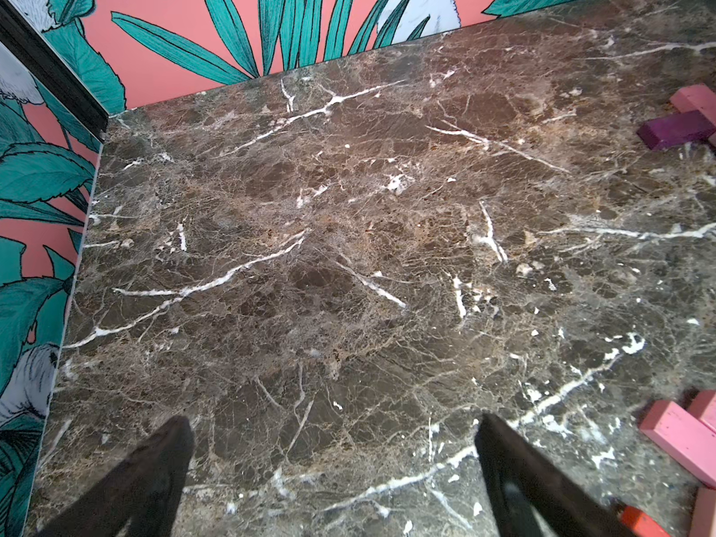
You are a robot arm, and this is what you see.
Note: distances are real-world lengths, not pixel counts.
Question: Give an estimate of the distance between pixel (358, 446) and pixel (590, 487). A rough figure will do.
Answer: Around 176 mm.

Question: Measure pixel (524, 456) to pixel (412, 394), straight line. A rough figure will do.
Answer: They're about 205 mm apart.

Question: Would pixel (590, 487) be more than 100 mm from the camera in this shot? Return a boolean.
Answer: true

Question: distance camera pixel (495, 178)
A rough figure will do.
Answer: I'd estimate 361 mm.

